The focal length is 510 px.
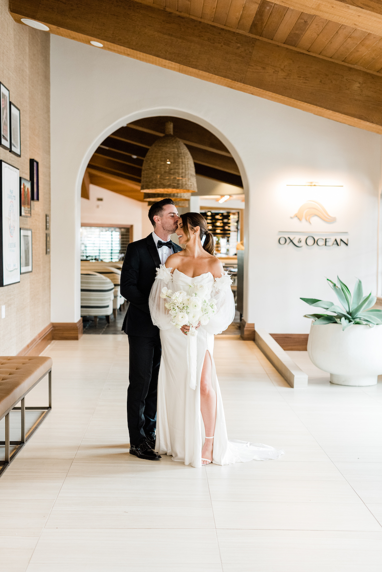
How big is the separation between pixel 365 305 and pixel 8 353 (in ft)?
11.4

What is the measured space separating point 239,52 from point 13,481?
4.65m

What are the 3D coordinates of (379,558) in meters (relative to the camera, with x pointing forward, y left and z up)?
(2.12, -0.79, -1.14)

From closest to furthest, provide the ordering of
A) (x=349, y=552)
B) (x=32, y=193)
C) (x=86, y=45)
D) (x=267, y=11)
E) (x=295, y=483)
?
(x=349, y=552), (x=295, y=483), (x=267, y=11), (x=32, y=193), (x=86, y=45)

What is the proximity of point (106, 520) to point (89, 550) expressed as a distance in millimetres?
247

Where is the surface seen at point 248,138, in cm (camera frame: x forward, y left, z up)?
(690, -77, 200)

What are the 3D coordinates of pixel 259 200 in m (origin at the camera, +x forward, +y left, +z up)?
(6.98, -0.94, 1.17)

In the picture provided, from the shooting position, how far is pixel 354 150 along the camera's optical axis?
22.9 ft

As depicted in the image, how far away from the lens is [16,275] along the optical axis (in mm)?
4895

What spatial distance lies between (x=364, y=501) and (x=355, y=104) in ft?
13.9

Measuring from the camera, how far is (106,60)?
6730 mm

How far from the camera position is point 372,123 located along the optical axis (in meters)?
5.41

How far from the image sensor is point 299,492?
271cm

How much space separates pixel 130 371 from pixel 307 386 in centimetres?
230

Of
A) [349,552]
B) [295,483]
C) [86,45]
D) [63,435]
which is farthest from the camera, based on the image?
[86,45]

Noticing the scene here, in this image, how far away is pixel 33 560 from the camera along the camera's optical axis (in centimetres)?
207

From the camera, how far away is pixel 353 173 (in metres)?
7.00

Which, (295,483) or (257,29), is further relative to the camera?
(257,29)

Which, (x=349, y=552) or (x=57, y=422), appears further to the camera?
(x=57, y=422)

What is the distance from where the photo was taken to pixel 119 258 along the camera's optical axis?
19.5m

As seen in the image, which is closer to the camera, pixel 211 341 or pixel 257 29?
pixel 211 341

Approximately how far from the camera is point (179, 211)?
15.5 metres

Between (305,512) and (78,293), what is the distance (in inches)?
209
